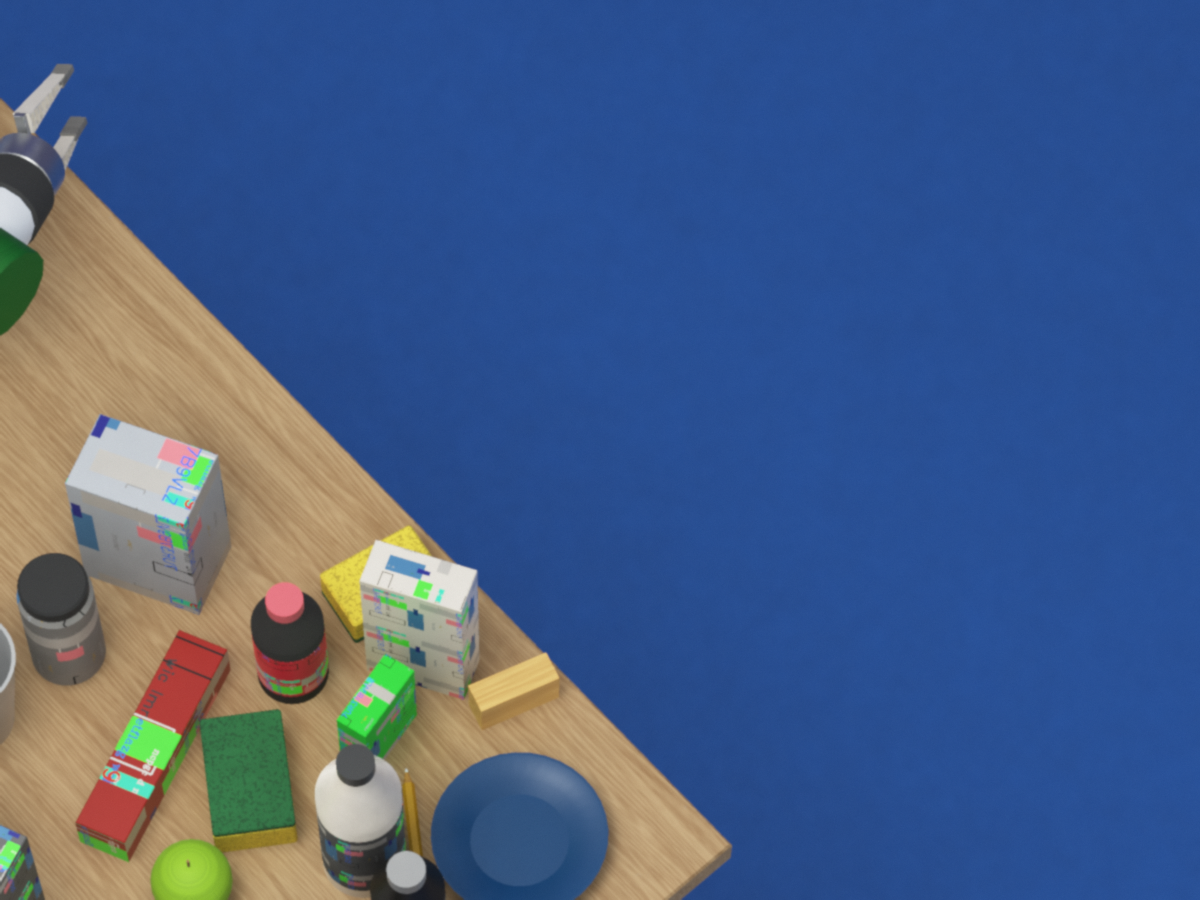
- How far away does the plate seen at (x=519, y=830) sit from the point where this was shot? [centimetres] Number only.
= 322
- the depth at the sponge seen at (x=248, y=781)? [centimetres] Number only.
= 320
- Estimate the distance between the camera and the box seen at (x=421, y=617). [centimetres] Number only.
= 317
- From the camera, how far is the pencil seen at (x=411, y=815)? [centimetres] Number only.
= 322
